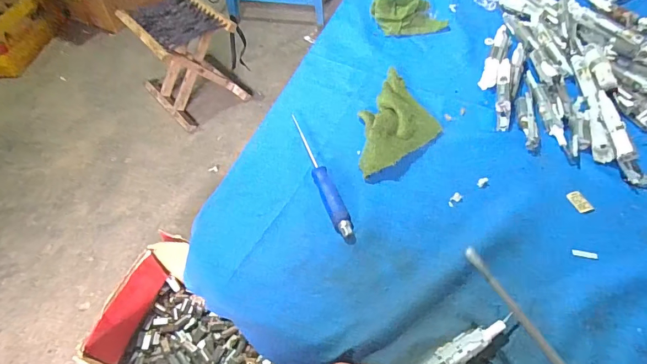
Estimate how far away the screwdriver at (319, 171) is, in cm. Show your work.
Edges: (292, 115), (353, 243)
Real size across the line of sight ≈ 16.3 cm
Size in pixels = √((353 - 292)² + (243 - 115)²) = 142 px
Focal length ≈ 410 px
Distance = focal length · real size / size in pixels = 410 · 16.3 / 142 = 47.1 cm
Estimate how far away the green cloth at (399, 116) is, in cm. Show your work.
Edges: (363, 176), (434, 117)
Real size across the line of sight ≈ 11.6 cm
Size in pixels = √((434 - 363)² + (176 - 117)²) = 92 px
Distance = focal length · real size / size in pixels = 410 · 11.6 / 92 = 51.7 cm
